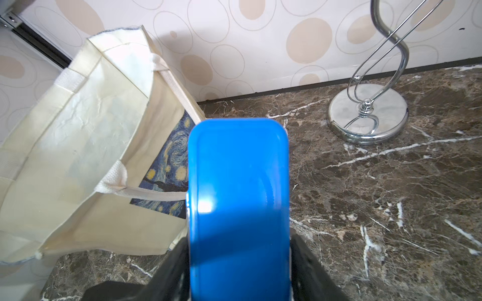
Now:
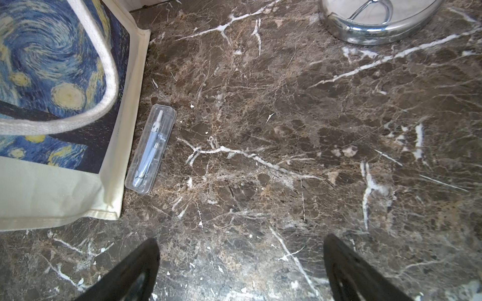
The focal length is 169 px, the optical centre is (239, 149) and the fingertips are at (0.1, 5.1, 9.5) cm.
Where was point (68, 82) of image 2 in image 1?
[181, 165]
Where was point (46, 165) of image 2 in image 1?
[167, 214]
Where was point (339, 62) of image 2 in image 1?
[342, 153]
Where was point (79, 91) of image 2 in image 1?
[185, 169]
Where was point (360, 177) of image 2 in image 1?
[360, 236]
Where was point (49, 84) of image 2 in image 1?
[175, 168]
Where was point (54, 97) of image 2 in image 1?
[176, 175]
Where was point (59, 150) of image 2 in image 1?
[174, 205]
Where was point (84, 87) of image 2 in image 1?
[187, 167]
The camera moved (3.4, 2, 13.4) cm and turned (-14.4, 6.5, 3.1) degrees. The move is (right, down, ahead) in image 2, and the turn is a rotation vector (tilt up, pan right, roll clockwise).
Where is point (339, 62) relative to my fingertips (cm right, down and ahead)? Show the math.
Same point in image 1: (342, 153)
Lens distortion: small, but non-square pixels can throw off triangulation
Depth by eye ≈ 23.6 cm
Right of the camera ≈ 14.0 cm
Down from the camera ≈ -11.4 cm
Offset = (right, down, depth) - fingertips = (14.0, -11.4, 23.6) - (0.1, 5.1, 9.5) = (13.9, -16.5, 14.1) cm
Between the fingers? no
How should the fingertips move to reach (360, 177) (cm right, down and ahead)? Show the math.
Same point in image 1: (360, 236)
Lens distortion: small
Corrected for the turn = (360, 236) rotated by (14.4, -6.5, -3.1) degrees = (328, 179)
Disparity in x = 328 - 360 = -32 px
Pixels from centre = 328 - 239 = 89 px
Depth = (focal length * move right - pixels from centre * move ahead) / disparity = (169 * 3.4 - 89 * 13.4) / (-32) = (574.6 - 1192.6) / (-32) = -618 / (-32) = 19.3 cm
Right of the camera ≈ 13.8 cm
Down from the camera ≈ 2.9 cm
Offset = (right, down, depth) - fingertips = (13.8, 2.9, 19.3) - (0.1, 5.1, 9.5) = (13.7, -2.2, 9.8) cm
Between the fingers? no
